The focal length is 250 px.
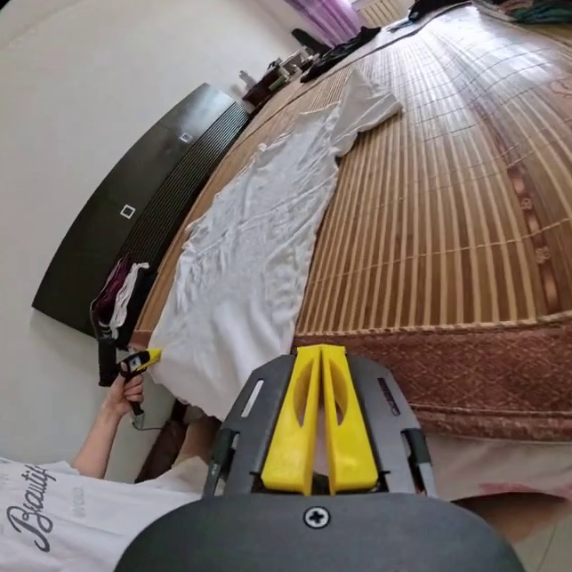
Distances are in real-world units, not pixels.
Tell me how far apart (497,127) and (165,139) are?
87.13 inches

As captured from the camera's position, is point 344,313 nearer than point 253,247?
Yes

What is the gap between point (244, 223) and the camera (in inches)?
21.57

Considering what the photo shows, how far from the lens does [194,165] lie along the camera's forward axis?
6.039 feet

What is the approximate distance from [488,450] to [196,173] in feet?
7.138

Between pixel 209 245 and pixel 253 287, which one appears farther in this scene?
pixel 209 245

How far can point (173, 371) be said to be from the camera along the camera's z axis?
511mm

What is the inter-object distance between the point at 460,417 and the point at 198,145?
232.7 centimetres

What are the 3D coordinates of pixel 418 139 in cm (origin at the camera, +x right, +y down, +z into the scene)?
(16.3, -19.8, 26.9)

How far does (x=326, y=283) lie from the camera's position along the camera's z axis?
0.268m

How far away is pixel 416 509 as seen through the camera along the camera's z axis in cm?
3.4

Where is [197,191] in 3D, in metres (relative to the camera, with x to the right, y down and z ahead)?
(-0.682, -0.726, 1.827)

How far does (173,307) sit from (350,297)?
582 millimetres

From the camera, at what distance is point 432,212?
19.9 cm

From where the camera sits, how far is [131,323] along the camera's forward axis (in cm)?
102.1

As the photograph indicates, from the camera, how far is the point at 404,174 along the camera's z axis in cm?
25.4

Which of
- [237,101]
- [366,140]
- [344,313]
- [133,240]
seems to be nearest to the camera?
[344,313]

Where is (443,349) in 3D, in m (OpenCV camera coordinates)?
(0.101, 0.039, 0.136)

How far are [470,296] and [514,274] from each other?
0.035m

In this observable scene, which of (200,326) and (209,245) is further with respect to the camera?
(209,245)

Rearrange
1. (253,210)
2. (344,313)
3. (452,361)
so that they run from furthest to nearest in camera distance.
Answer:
(253,210), (344,313), (452,361)

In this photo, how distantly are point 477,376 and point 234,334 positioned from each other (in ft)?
1.023

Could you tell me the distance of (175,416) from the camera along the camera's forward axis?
5.064 feet
